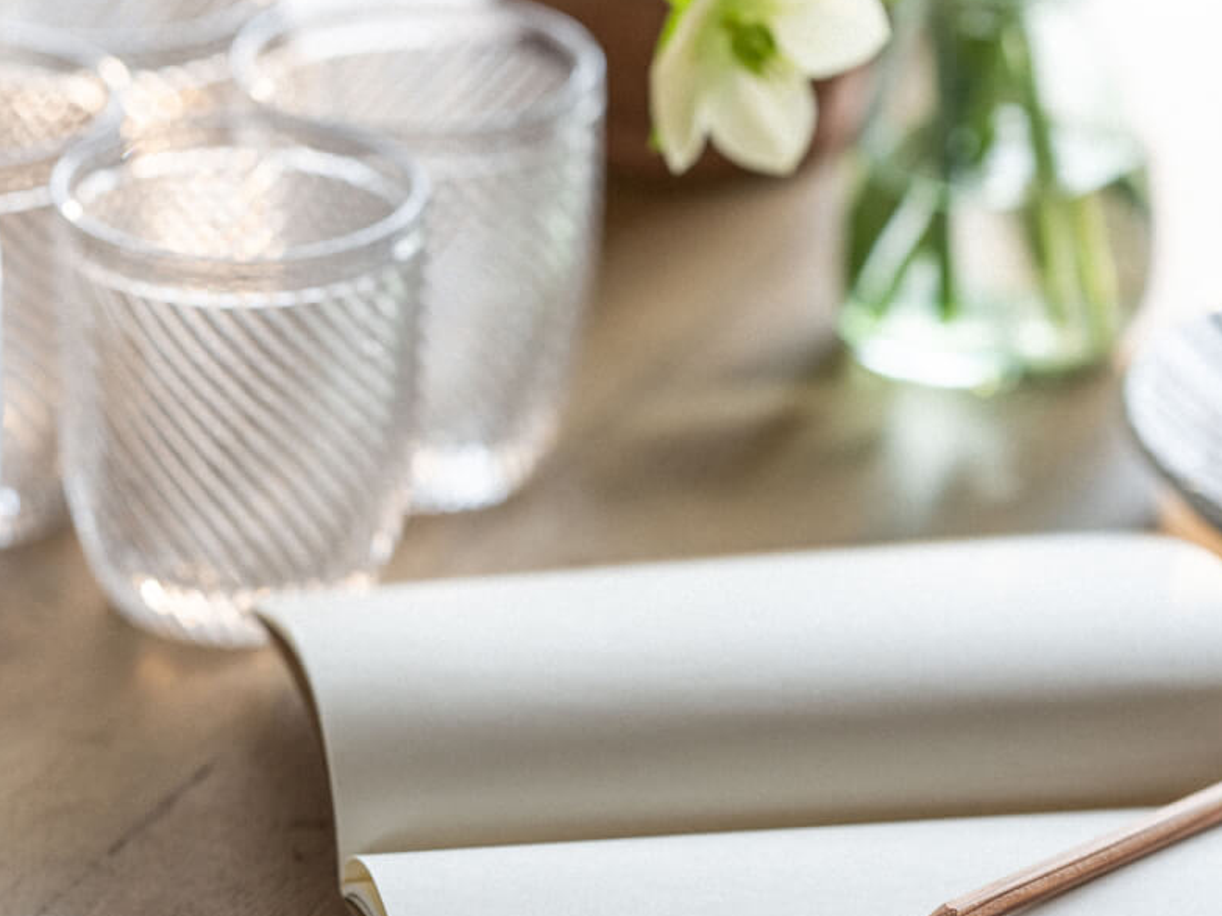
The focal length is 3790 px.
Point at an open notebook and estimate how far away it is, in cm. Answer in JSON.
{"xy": [810, 821], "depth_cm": 80.3}
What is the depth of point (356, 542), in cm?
90.2
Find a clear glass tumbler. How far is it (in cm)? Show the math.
Position in the image: (238, 365)
Opposite edges: (217, 642), (258, 117)
Span in pixels = sqrt((258 - 217)^2 + (642 - 117)^2) = 527 px
Real span: about 12.3 cm
Distance from the camera = focal length * real span / span in pixels = 3790 * 12.3 / 527 = 88.5 cm
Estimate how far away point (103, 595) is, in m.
0.93
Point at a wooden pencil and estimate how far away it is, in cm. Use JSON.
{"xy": [1172, 823], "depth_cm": 78.2}
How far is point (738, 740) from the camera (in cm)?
80.2
